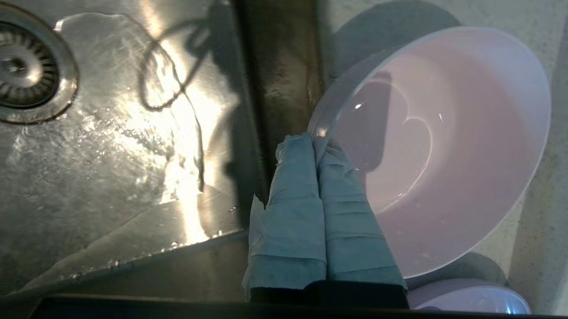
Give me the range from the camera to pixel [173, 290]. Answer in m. 0.380 meters
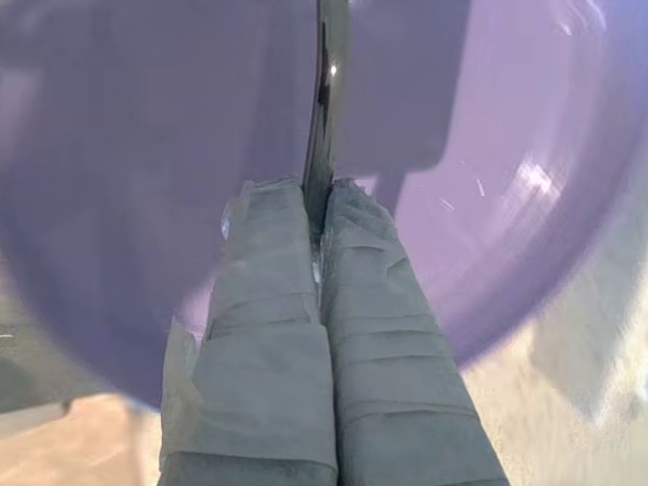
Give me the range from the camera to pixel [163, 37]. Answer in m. 0.162 meters
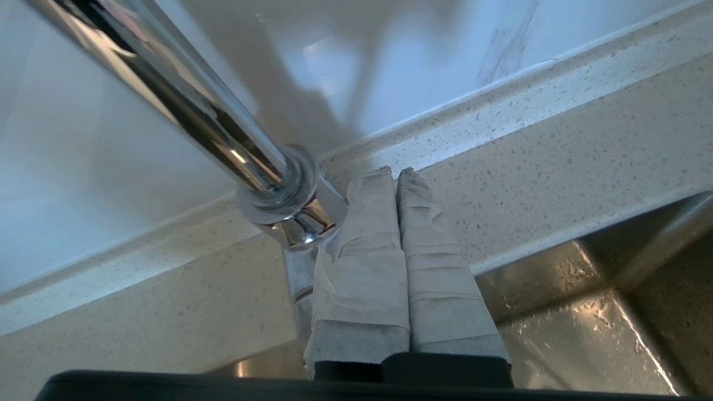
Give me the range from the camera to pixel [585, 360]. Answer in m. 0.386 meters
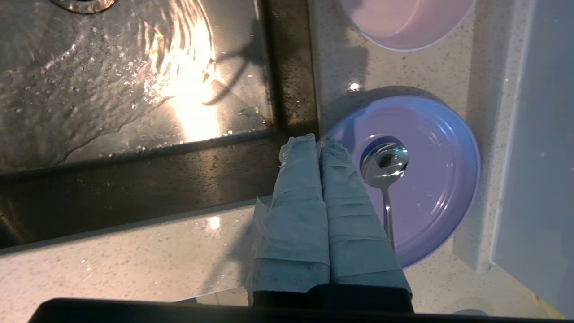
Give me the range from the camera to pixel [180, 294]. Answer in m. 0.320 meters
